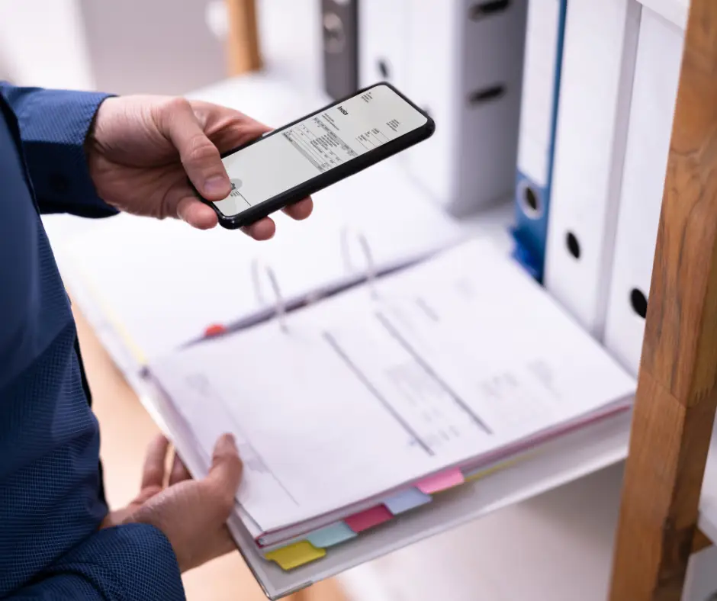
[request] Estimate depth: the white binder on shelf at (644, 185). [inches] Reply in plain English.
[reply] The white binder on shelf at (644, 185) is at a depth of 45 in.
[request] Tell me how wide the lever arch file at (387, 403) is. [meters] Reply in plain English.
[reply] Width-wise, the lever arch file at (387, 403) comes in at 0.24 m.
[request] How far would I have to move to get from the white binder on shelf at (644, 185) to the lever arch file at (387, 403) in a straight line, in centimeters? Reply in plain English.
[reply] The distance from the white binder on shelf at (644, 185) to the lever arch file at (387, 403) is 25 cm.
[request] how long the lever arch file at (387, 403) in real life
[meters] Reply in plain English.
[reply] Along its longest axis, the lever arch file at (387, 403) measures 0.34 m.
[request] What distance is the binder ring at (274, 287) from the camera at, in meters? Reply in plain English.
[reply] The range from the camera to the binder ring at (274, 287) is 1.28 m.
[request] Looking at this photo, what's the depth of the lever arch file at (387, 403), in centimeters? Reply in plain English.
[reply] The z-distance from the camera to the lever arch file at (387, 403) is 123 cm.
